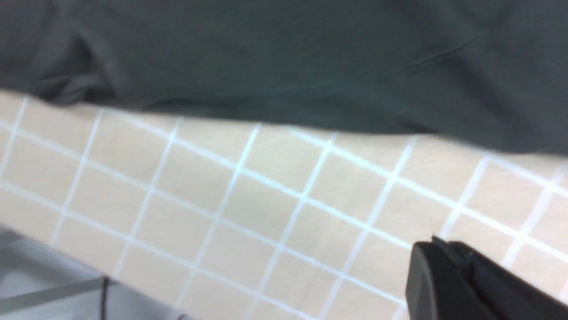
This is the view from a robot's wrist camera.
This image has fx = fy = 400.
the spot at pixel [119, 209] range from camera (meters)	0.279
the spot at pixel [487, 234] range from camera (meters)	0.276
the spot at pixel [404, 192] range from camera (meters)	0.273
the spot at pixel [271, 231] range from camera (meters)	0.280
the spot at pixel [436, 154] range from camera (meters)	0.268
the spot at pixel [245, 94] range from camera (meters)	0.260
